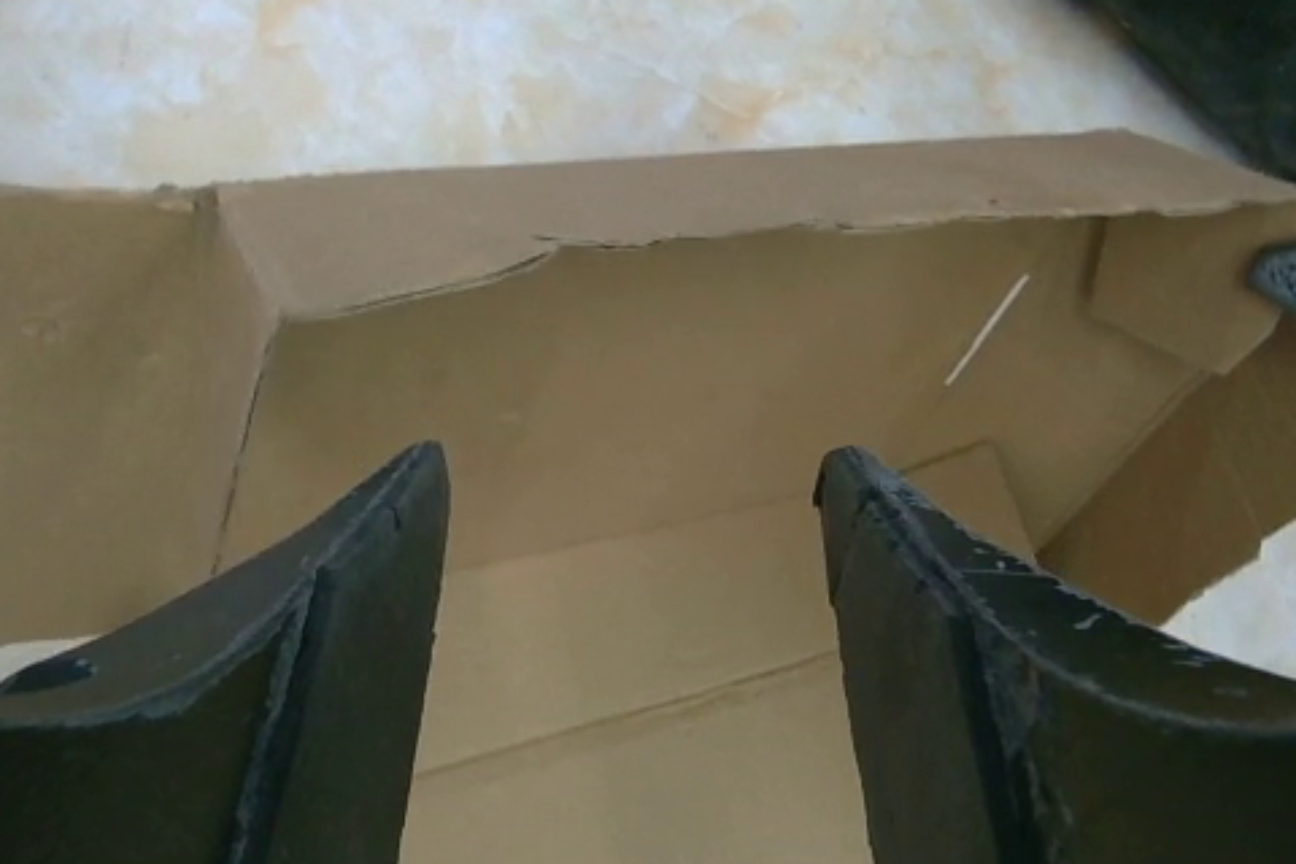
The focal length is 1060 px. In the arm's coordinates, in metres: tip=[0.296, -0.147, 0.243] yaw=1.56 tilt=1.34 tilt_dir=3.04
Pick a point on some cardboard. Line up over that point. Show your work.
Cardboard: at (52, 403)
Where the gripper would land: (409, 682)
Error right in the picture ~ -0.097 m
Error up in the picture ~ 0.036 m
Picture right, in the arm's axes = (cos(yaw), sin(yaw)) = (cos(1.56), sin(1.56)) = (0.011, 1.000)
Picture up, in the arm's axes = (-sin(yaw), cos(yaw)) = (-1.000, 0.011)
Move = error right * picture right + error up * picture up = -0.097 * (0.011, 1.000) + 0.036 * (-1.000, 0.011) = (-0.037, -0.097) m
Target = tip + move = (0.296, -0.147) + (-0.037, -0.097) = (0.259, -0.244) m
Length of the move = sqrt((-0.037)**2 + (-0.097)**2) = 0.104 m
Lined up before moving (within 0.02 m)? 0.104 >= 0.02, so no
